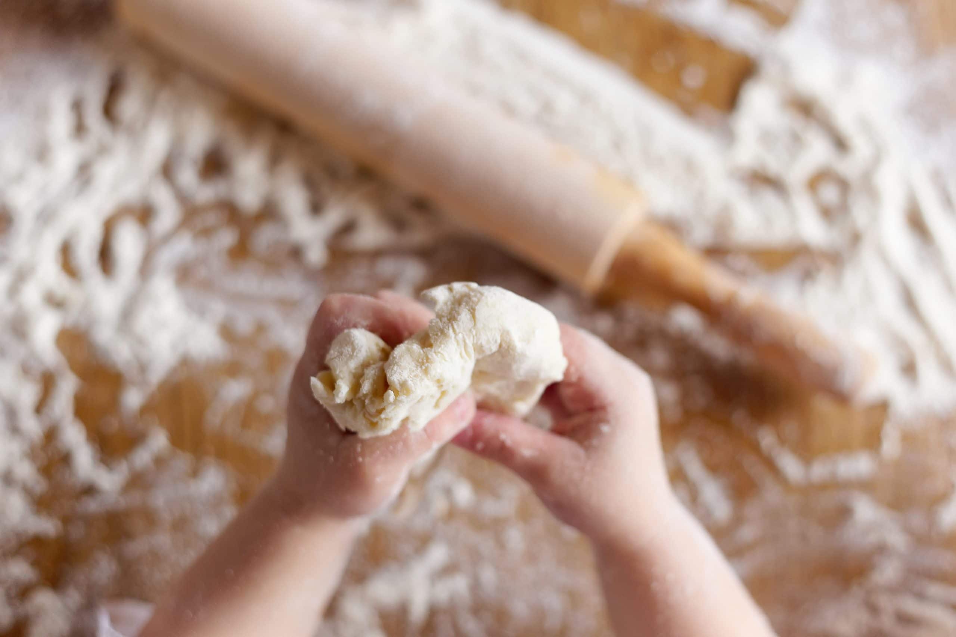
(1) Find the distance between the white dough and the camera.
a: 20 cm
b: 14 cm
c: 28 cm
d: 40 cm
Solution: d
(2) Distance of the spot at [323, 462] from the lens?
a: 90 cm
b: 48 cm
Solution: b
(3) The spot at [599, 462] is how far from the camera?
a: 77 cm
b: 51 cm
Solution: b
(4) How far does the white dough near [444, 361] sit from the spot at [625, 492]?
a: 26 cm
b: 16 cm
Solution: b
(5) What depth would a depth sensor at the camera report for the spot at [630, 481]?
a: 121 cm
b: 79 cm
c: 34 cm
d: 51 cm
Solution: d
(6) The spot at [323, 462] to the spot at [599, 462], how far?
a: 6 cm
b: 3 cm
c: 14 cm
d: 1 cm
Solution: c
